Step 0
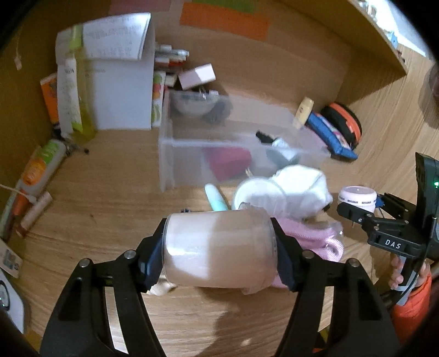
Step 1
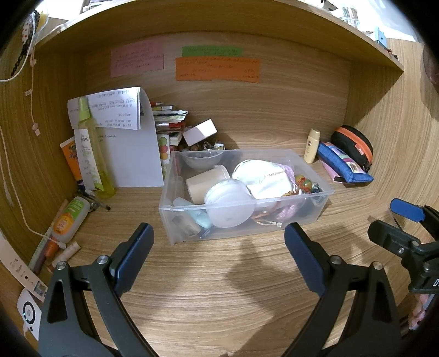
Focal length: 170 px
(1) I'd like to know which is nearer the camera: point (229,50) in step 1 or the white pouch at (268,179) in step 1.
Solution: The white pouch at (268,179) in step 1.
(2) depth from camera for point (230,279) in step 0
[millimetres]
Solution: 87 millimeters.
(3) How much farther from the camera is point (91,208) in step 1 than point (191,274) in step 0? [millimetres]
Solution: 181 millimeters.
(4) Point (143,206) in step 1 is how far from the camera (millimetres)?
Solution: 297 millimeters.
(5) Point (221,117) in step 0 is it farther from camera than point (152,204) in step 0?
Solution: Yes.
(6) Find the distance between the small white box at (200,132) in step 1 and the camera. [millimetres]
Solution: 357 millimeters.
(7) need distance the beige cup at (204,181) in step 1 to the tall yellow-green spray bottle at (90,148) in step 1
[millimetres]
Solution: 228 millimeters.
